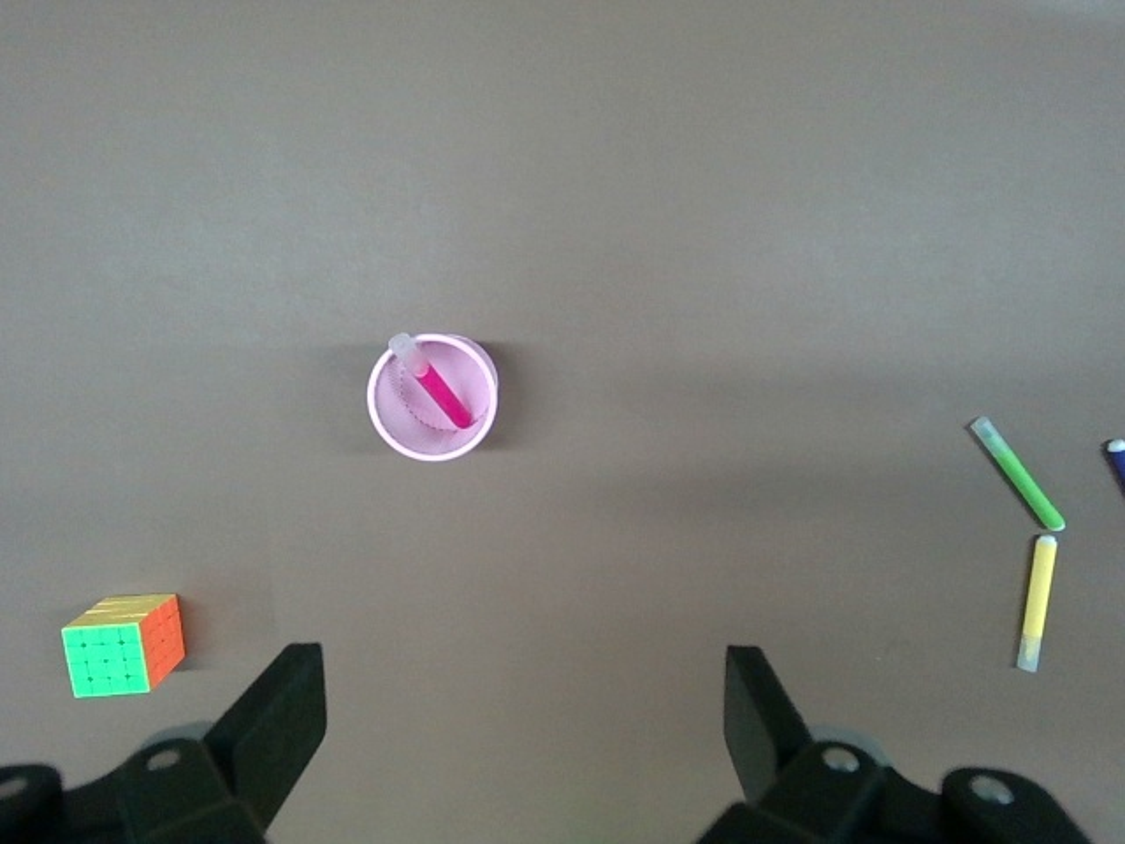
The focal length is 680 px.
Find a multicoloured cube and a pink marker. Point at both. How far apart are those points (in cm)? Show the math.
Multicoloured cube: pixel (123, 646), depth ≈ 53.4 cm
Pink marker: pixel (405, 347), depth ≈ 45.7 cm
Gap in the image plane ≈ 33.1 cm
Depth gap = 53.4 − 45.7 = 7.7 cm
Total distance = √(gap in the image plane² + depth gap²) = √(33.1² + 7.7²) = 34.0 cm
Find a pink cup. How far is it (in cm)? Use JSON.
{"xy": [408, 417], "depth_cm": 55.5}
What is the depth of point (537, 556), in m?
0.604
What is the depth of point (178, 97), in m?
0.523
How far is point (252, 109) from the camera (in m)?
0.528
